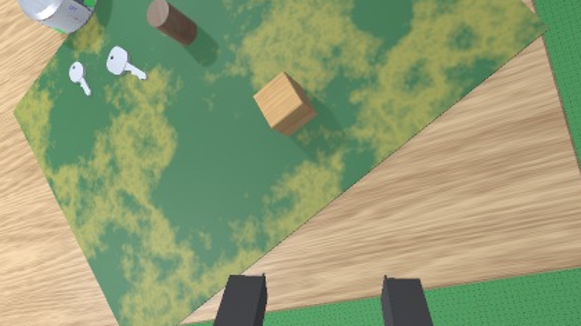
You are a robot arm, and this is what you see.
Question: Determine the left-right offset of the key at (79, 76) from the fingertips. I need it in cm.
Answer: Left by 26.7 cm.

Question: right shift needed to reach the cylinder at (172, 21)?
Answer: No.

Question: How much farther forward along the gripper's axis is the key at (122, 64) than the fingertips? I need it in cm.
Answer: Approximately 26.2 cm.

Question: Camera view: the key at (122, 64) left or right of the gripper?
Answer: Left.

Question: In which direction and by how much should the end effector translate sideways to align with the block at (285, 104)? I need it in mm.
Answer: Left by 30 mm.

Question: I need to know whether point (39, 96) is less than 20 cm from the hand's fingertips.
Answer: No.

